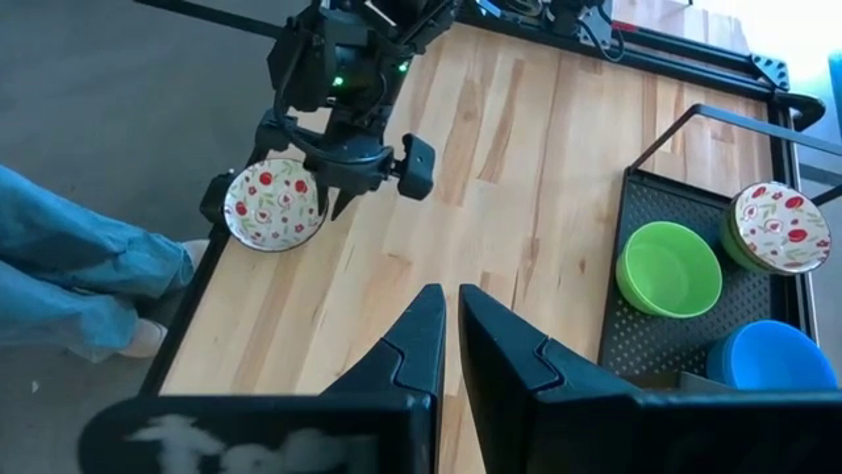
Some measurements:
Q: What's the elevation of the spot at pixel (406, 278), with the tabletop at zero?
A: 0.0 in
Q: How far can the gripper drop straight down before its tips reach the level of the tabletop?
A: 16.1 in
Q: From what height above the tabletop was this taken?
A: 20.3 in
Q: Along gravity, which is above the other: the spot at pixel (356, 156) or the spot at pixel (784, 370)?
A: The spot at pixel (356, 156)
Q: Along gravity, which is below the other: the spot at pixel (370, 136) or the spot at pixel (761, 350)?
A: The spot at pixel (761, 350)
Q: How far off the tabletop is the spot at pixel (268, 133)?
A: 6.3 in
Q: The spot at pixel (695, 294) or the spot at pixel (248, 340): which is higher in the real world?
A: The spot at pixel (695, 294)
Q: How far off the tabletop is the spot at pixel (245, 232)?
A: 1.7 in
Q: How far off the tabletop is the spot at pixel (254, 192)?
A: 1.7 in
